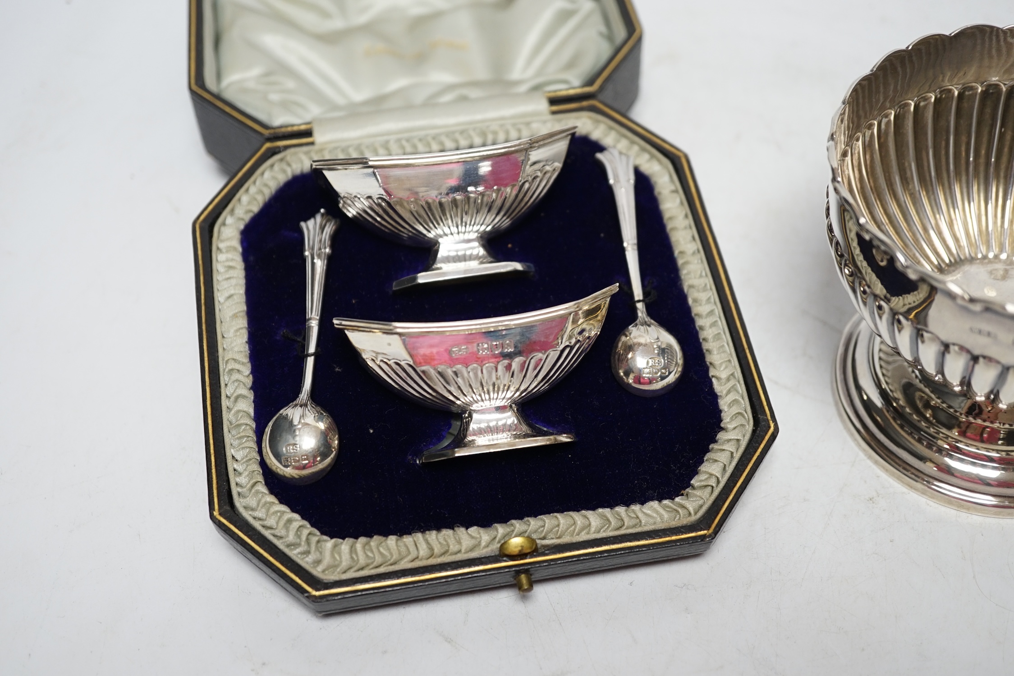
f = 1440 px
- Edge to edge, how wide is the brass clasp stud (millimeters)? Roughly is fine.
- about 10 mm
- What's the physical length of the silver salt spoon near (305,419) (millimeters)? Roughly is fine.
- about 76 mm
